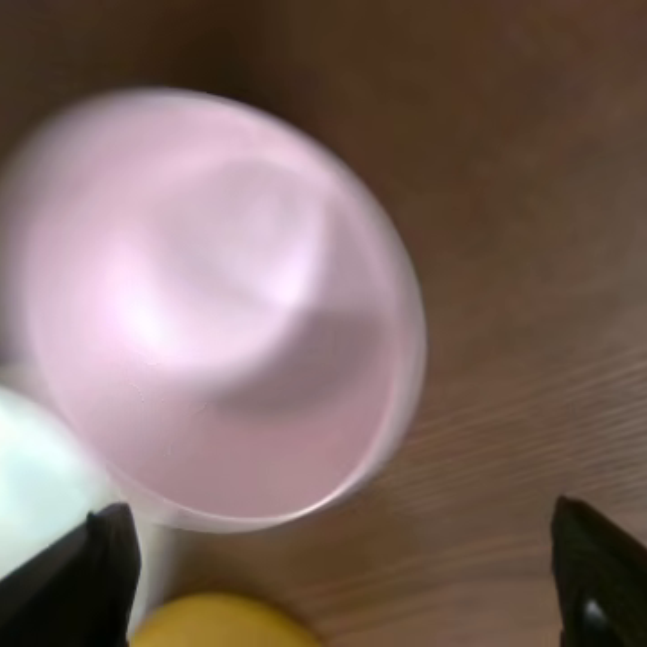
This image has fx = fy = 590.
How much further along its pointing direction must the tool tip go to reach the level of the pink bowl at pixel [202, 308]?
Answer:
about 11.1 cm
Quick one: lateral offset from the jaws to the pink bowl at pixel [202, 308]?
Answer:
left: 4.5 cm
